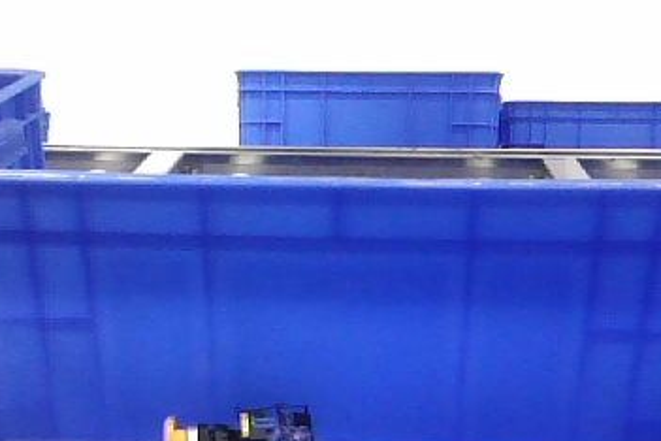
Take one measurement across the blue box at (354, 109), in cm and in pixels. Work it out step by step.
True span ≈ 42.5 cm
Opposite edges: (240, 109), (499, 109)
Span in pixels = 499 - 240 = 259 px
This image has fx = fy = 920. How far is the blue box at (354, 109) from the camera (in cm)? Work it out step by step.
Depth = focal length × true span / span in pixels = 920 × 42.5 / 259 = 151.0 cm
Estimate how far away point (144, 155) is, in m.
1.16
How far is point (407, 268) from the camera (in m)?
0.49
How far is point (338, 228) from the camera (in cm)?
48.1
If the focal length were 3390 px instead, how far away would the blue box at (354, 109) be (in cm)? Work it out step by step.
Depth = focal length × true span / span in pixels = 3390 × 42.5 / 259 = 556.3 cm
